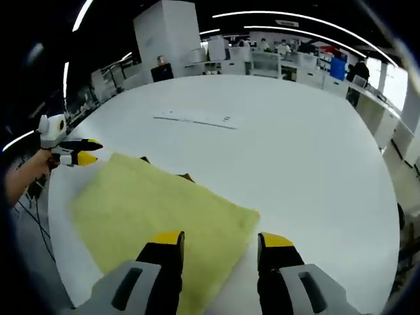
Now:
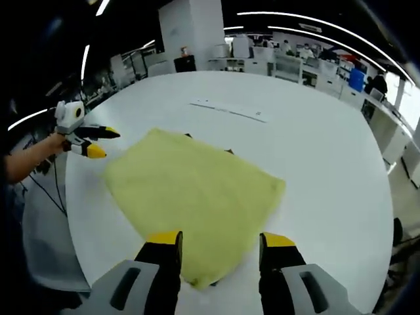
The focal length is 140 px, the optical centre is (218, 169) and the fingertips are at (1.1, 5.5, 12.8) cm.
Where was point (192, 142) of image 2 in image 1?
[148, 167]
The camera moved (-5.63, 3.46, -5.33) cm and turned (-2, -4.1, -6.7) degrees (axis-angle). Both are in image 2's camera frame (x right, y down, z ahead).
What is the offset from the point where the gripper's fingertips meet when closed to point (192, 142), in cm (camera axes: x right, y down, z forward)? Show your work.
In image 1: (148, 167)
Lens distortion: too large to triangulate
Depth by eye ≈ 30.3 cm
Right of the camera ≈ -5.7 cm
Down from the camera ≈ -6.1 cm
Offset = (right, down, depth) - fingertips = (-5.7, -6.1, 30.3) - (1.1, 5.5, 12.8) = (-6.8, -11.6, 17.5) cm
Between the fingers? no
